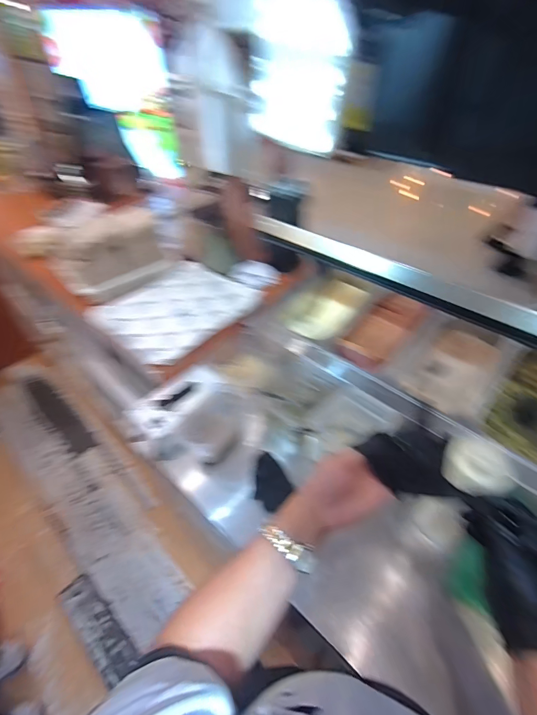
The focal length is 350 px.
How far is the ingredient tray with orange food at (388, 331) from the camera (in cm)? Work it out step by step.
Edge pixels: (411, 299), (352, 362)
True size ≈ 22.1 cm
Size in pixels = √((411 - 352)² + (362 - 299)²) = 86 px
Distance = focal length × true size / size in pixels = 350 × 22.1 / 86 = 89.9 cm
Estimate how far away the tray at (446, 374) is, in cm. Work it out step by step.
Edge pixels: (473, 334), (436, 409)
True size ≈ 19.9 cm
Size in pixels = √((473 - 436)² + (409 - 334)²) = 84 px
Distance = focal length × true size / size in pixels = 350 × 19.9 / 84 = 82.9 cm
